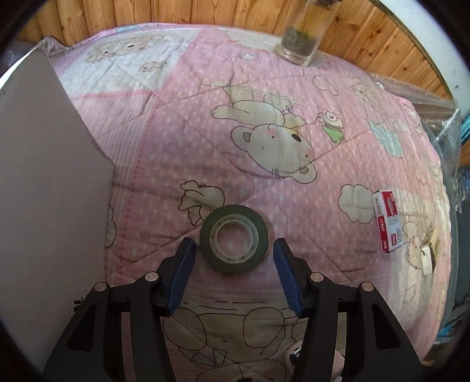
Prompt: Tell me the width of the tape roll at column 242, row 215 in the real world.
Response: 47 mm

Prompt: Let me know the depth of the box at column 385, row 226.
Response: 140 mm

